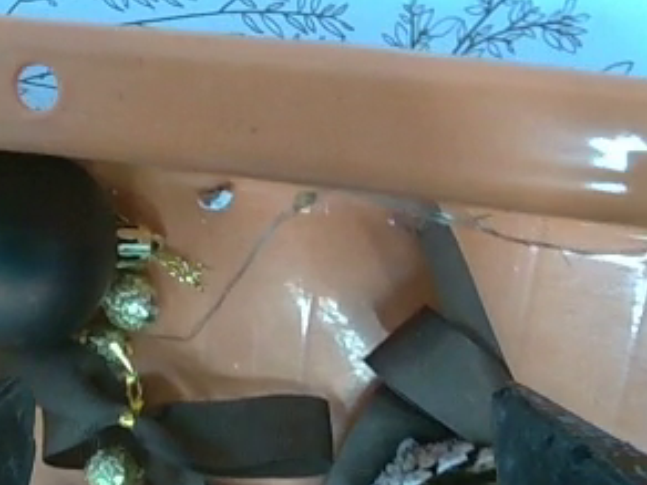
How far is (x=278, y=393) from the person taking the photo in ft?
0.730

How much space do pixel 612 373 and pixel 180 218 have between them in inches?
4.44

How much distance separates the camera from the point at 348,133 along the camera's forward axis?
100 mm

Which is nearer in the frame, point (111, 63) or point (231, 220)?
point (111, 63)

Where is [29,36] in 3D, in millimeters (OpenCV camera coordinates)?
(-35, -25, 102)

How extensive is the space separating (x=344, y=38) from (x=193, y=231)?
59 millimetres

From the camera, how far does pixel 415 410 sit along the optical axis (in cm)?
20.7

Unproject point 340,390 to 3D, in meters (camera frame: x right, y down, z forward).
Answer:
(0.004, 0.038, 0.221)

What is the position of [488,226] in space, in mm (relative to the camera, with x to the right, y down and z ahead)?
(38, -3, 203)

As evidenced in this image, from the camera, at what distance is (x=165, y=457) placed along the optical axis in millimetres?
199

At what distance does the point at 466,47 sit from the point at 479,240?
0.144ft

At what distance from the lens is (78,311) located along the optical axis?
187 mm

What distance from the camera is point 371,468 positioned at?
8.37 inches

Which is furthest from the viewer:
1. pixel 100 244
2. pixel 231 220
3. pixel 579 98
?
pixel 231 220

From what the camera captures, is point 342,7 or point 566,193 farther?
point 342,7

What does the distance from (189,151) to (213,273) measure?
0.382ft

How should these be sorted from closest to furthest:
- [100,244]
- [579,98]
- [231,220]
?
[579,98], [100,244], [231,220]

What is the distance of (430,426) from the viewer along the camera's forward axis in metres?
0.206

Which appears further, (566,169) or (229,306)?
(229,306)

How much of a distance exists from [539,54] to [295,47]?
11.3 cm

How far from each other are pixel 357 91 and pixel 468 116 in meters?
0.013

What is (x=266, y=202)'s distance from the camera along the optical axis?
21.0 centimetres

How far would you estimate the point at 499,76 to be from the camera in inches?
3.83
